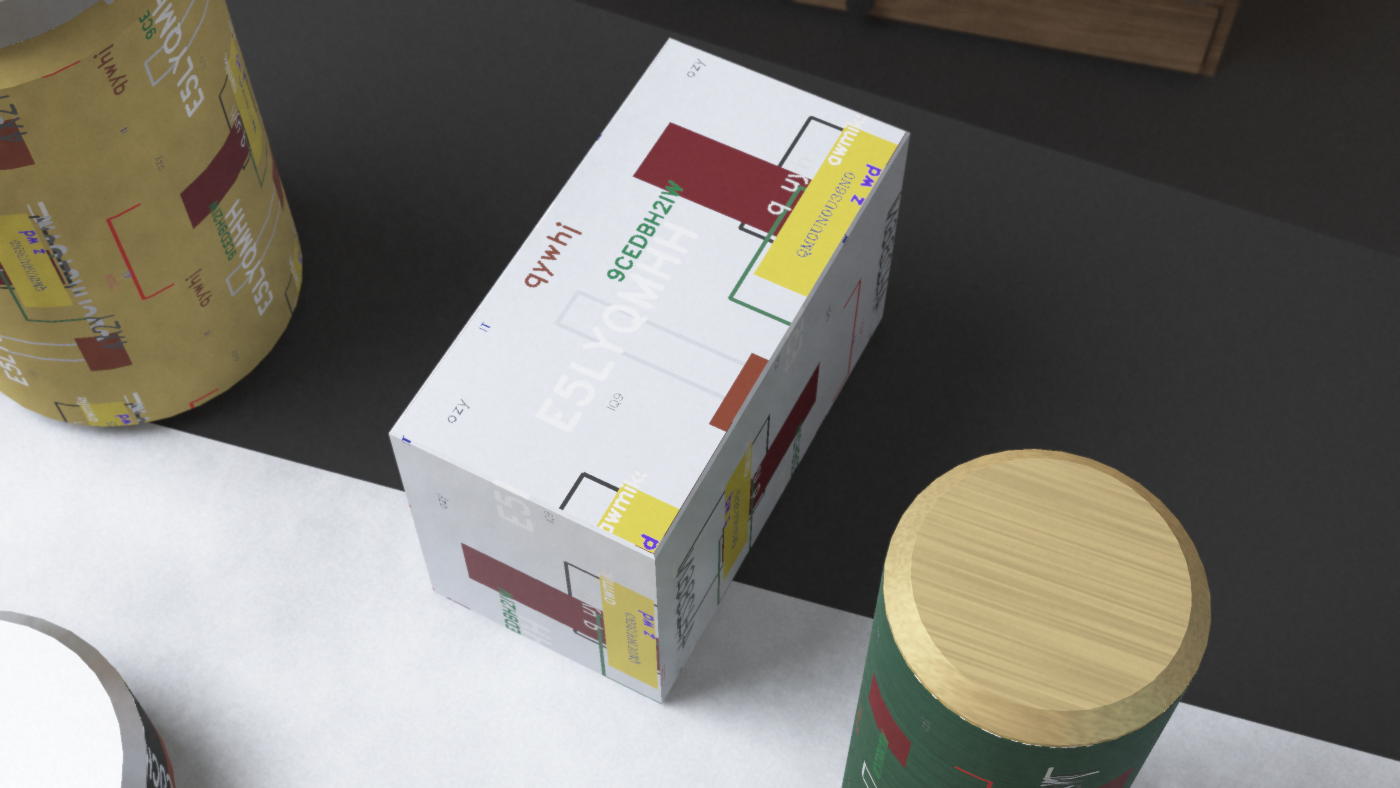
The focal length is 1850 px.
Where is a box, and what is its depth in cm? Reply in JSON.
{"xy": [654, 365], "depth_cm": 38.7}
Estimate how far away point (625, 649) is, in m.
0.41
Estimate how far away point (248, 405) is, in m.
0.47
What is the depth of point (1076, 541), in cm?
30.0
